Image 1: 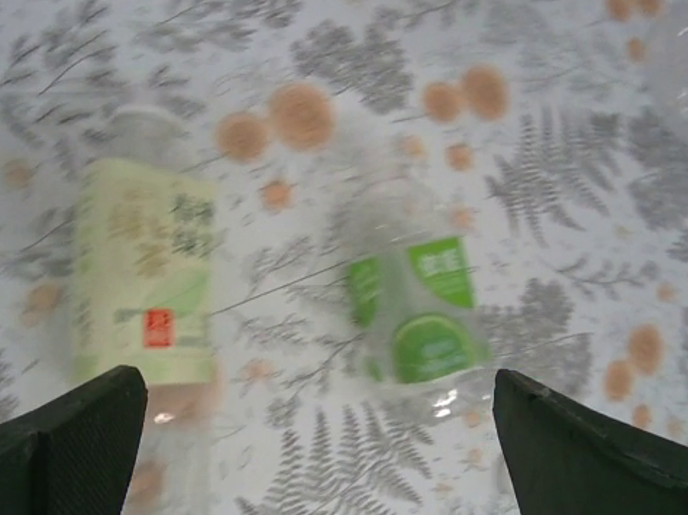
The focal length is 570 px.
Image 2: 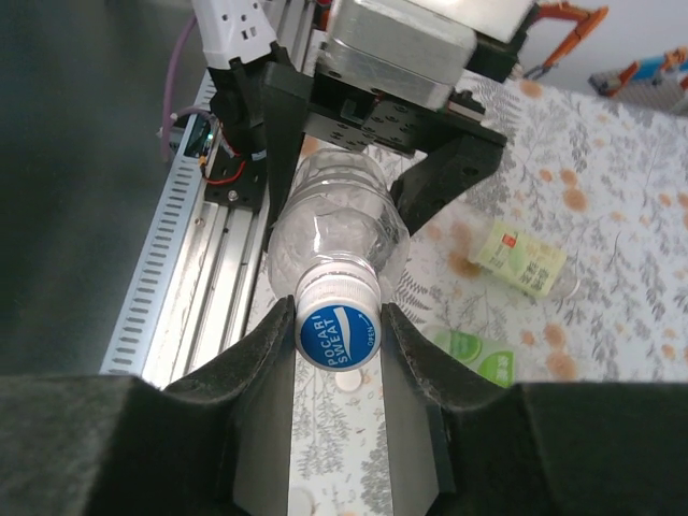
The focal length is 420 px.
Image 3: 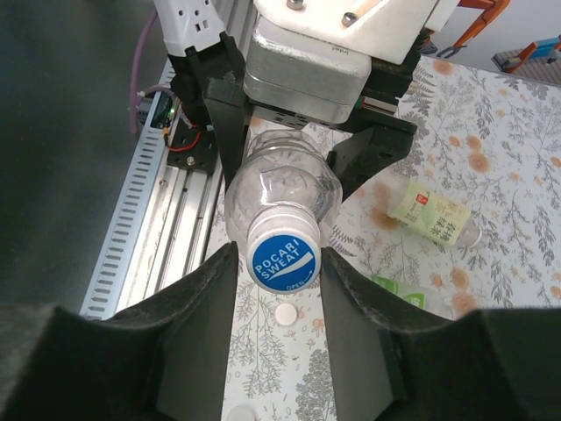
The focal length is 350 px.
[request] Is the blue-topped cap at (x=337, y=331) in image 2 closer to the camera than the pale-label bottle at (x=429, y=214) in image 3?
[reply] yes
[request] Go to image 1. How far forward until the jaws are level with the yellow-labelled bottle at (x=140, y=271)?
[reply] 0.086 metres
